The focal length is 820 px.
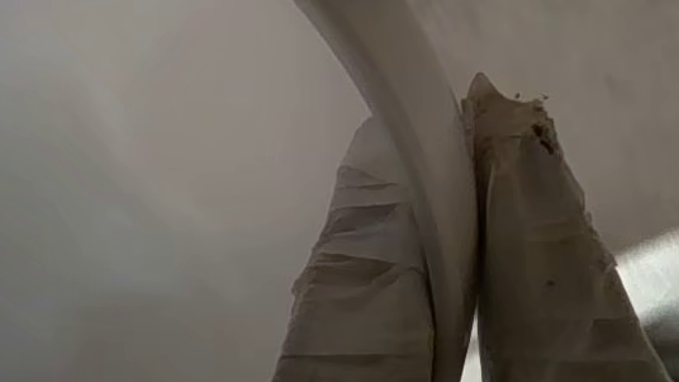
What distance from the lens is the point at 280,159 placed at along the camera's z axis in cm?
15.7

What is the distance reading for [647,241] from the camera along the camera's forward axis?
72.3 centimetres

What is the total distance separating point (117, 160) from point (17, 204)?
0.022 metres

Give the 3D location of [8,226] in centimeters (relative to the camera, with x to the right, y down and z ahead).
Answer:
(-6.6, 0.7, 16.7)

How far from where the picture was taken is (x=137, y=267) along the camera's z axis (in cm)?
17.2

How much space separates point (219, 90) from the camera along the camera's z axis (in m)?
0.155

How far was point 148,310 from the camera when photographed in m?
0.171

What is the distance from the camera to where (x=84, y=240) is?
0.171 metres

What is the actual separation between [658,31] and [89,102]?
590mm

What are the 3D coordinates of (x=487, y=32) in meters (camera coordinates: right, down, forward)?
(0.131, -0.139, 0.715)

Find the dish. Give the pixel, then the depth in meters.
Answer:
(22, 177), 0.166 meters

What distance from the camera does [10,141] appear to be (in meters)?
0.163

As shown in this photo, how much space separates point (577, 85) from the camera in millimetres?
698

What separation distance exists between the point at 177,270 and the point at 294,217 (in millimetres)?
29
